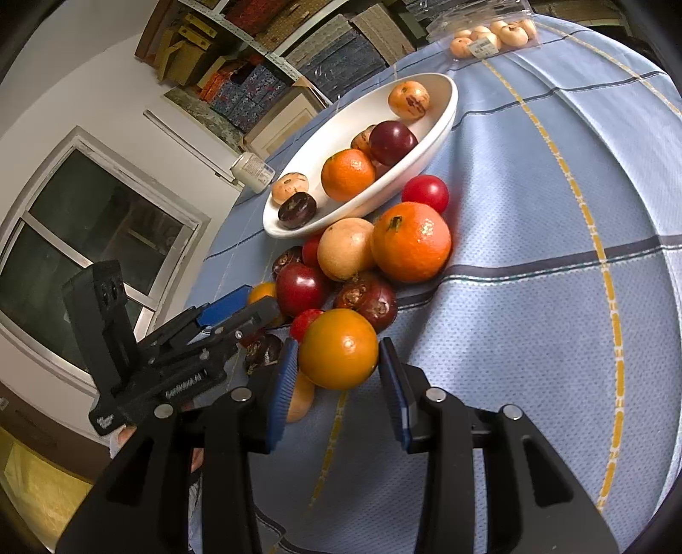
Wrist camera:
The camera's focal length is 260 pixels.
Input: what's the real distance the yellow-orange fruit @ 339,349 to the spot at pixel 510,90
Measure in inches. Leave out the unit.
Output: 10.8
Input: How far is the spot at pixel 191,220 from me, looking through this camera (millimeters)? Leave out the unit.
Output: 1381
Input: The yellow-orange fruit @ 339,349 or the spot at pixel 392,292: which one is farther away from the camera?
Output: spot at pixel 392,292
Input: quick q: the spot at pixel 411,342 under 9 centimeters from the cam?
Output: No
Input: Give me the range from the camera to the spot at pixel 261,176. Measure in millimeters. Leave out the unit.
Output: 505
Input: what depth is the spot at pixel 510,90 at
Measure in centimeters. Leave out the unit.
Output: 16.0
